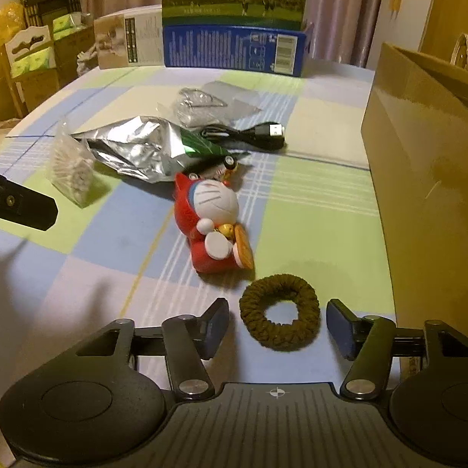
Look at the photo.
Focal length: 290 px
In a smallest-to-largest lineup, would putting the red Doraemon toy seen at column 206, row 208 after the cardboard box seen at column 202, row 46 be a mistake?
yes
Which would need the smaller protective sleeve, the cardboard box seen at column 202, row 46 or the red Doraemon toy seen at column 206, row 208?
the red Doraemon toy
